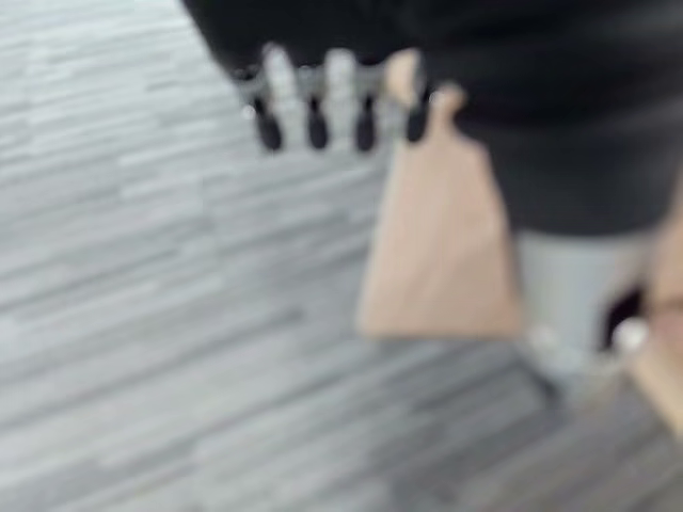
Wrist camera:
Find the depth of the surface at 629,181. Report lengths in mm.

Roughly 108 millimeters.

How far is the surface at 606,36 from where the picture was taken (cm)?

It's roughly 8.0 centimeters from the lens.

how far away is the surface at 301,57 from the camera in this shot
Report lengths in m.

Roughly 0.091 meters from the viewpoint.

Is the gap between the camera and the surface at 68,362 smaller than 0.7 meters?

Yes.

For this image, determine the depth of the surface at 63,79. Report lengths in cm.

I'd estimate 81.4 centimeters.

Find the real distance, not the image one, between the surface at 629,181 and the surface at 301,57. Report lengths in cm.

About 10.9 centimeters.

